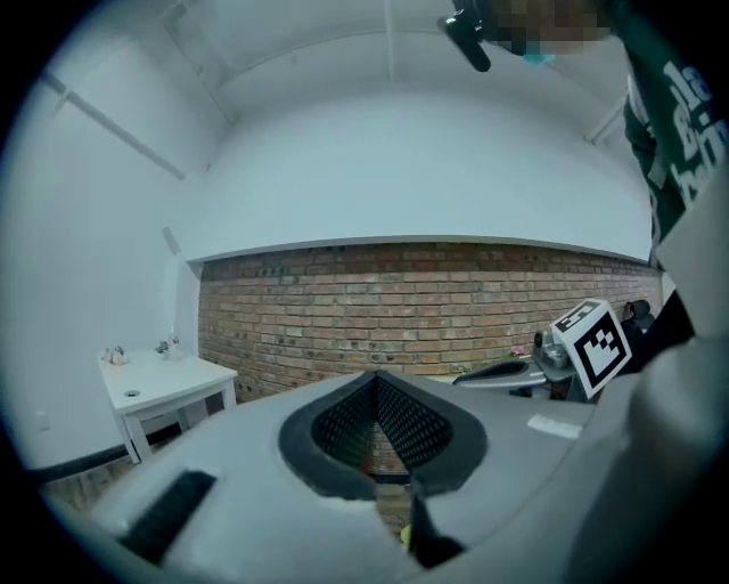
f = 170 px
Operator: Find the depth of the spot at 468,177.
Robot: 29 inches
Operator: Give the depth of the spot at 304,363 relative to the camera.
Robot: 34 inches
Operator: Does the spot at 385,229 lie farther from the camera than the spot at 277,311? (Y/N)
Robot: N
Operator: How far off is the spot at 492,234 from whoever took this picture?
Robot: 27 inches
